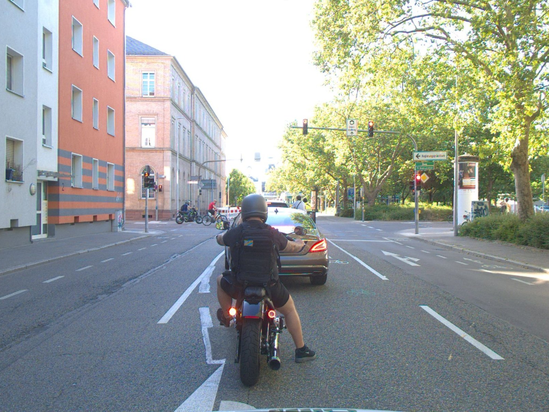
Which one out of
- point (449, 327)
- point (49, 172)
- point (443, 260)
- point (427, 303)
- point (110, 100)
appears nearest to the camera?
point (449, 327)

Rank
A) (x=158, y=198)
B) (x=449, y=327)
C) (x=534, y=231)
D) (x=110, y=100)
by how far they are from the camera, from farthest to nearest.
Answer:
(x=158, y=198) > (x=110, y=100) > (x=534, y=231) > (x=449, y=327)

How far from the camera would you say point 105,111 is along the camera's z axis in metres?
27.9

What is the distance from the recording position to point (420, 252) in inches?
736

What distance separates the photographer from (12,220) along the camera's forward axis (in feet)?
59.8

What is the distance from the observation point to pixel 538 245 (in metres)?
18.7

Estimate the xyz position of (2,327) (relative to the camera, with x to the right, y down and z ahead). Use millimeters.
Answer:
(-3485, 1483, 7171)

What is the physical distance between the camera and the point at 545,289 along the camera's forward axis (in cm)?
1053

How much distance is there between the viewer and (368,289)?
33.2 feet

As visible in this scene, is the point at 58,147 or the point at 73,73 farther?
the point at 73,73

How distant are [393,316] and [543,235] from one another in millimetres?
12680

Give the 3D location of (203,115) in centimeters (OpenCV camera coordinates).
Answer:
(-886, -1073, 6931)

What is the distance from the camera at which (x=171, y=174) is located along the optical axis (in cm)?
4871

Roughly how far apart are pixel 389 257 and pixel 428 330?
32.2 ft

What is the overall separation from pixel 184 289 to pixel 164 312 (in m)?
2.15

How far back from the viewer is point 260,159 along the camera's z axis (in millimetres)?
52023

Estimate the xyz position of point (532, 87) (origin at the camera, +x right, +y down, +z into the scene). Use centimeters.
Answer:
(941, -412, 2006)

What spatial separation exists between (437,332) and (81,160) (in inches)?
827

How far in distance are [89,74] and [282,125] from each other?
2011 inches

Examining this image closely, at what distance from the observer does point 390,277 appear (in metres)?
11.9

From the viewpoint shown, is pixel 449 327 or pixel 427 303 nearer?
pixel 449 327

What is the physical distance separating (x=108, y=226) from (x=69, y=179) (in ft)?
20.9

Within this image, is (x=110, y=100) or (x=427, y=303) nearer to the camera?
(x=427, y=303)
